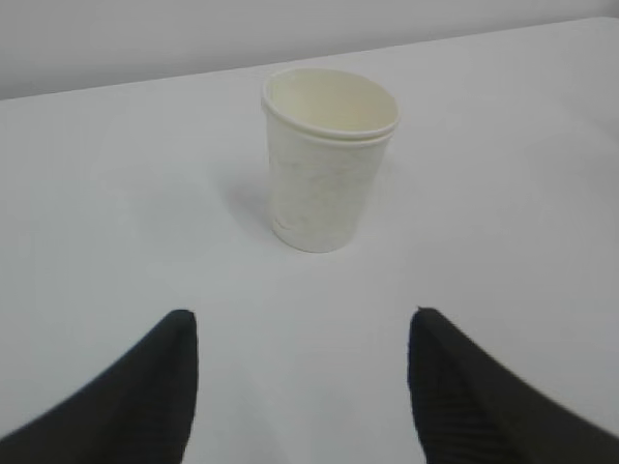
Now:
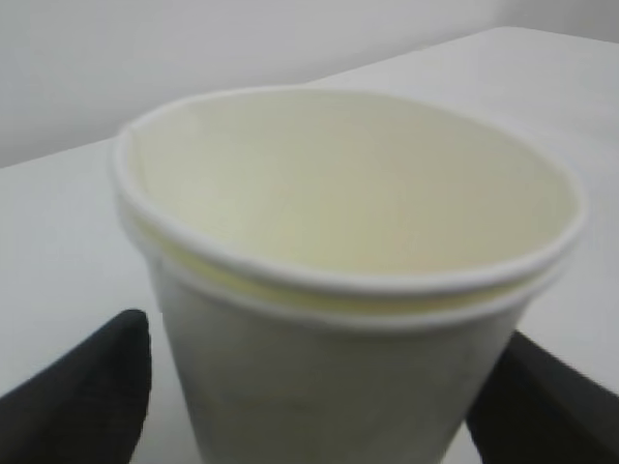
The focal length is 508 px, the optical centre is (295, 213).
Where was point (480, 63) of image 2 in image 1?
[553, 48]
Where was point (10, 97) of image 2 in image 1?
[209, 32]
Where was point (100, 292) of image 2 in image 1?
[240, 144]
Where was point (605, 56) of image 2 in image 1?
out of view
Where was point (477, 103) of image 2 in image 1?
[521, 81]
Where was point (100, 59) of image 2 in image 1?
[262, 14]
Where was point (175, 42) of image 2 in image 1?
[311, 7]
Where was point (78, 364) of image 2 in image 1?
on the gripper
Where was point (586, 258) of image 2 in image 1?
[504, 184]
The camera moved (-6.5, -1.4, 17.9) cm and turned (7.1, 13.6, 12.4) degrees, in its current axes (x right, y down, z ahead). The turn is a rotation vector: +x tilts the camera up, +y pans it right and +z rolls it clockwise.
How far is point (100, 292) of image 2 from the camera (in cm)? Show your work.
Match in image 1: (240, 144)
Lens distortion: small
Corrected for the turn = (240, 144) rotated by (-7.1, -13.6, -12.4) degrees = (106, 233)
Disparity in y = 233 - 292 = -59 px
Pixels from centre = 233 - 213 = 20 px
Depth = (focal length * move down - pixels from centre * move ahead) / disparity = (508 * (-1.4) - 20 * 17.9) / (-59) = (-711.2 - 358) / (-59) = -1069.2 / (-59) = 18.1 cm
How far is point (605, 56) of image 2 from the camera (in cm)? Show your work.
Match in image 1: out of view, so can't triangulate
Depth by eye ≈ 51.1 cm
